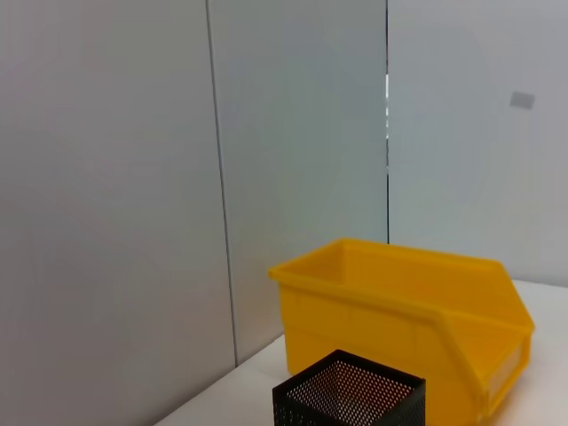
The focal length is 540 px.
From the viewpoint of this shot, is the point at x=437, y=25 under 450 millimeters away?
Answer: No.
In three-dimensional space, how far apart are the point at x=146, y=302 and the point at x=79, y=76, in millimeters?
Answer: Straight line: 207 millimeters.
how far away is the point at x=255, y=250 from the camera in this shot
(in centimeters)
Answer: Approximately 62.7 centimeters.
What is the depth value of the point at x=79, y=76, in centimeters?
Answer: Maybe 43.3 centimeters.
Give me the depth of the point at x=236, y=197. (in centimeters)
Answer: Its depth is about 59.4 centimeters.
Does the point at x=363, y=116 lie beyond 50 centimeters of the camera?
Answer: Yes.
